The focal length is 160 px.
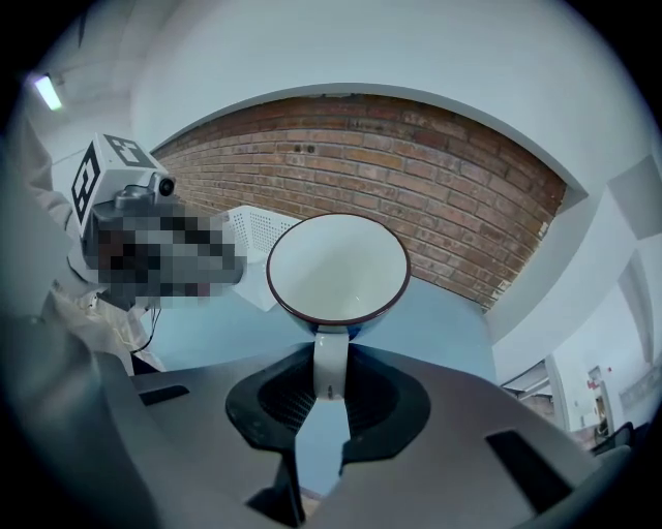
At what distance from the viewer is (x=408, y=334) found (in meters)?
0.460

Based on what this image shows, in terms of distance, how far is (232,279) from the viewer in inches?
4.48

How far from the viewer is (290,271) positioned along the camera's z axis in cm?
9.6

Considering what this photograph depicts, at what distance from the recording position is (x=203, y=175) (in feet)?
3.161

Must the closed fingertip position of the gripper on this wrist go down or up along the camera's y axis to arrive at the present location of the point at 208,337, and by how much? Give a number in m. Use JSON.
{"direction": "down", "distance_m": 0.145}

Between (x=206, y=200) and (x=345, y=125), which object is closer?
(x=345, y=125)

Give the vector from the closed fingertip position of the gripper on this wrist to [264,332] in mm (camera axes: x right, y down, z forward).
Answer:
(-183, 132, 304)

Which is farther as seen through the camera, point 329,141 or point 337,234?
point 329,141

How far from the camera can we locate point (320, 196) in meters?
0.699

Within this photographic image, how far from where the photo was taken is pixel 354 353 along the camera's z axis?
0.084 m

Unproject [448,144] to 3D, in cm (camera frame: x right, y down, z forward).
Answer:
(40.3, -42.5, 37.7)

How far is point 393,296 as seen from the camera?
85 mm

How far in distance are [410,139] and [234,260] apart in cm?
65.3

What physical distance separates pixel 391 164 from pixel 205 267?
646 millimetres

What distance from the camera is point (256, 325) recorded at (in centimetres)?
41.8

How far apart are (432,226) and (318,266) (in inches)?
25.34

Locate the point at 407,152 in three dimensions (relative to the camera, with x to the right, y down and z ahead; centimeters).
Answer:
(27.4, -41.7, 45.6)

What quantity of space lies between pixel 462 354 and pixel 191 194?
88.95 inches

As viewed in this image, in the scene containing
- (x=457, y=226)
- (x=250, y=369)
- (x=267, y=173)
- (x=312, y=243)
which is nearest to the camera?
(x=250, y=369)

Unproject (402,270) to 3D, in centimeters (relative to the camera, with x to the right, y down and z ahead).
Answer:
(4.6, 0.2, 9.4)

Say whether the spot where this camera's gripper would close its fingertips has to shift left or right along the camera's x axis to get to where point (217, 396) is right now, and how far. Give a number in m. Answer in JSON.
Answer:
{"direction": "left", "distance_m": 0.034}

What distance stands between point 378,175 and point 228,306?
71.8cm

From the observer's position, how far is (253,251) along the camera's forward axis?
693 millimetres

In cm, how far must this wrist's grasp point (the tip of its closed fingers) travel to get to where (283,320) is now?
38.2

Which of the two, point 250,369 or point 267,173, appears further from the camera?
point 267,173

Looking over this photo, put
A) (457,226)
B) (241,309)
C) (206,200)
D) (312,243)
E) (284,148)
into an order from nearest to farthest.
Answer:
(312,243), (241,309), (457,226), (284,148), (206,200)
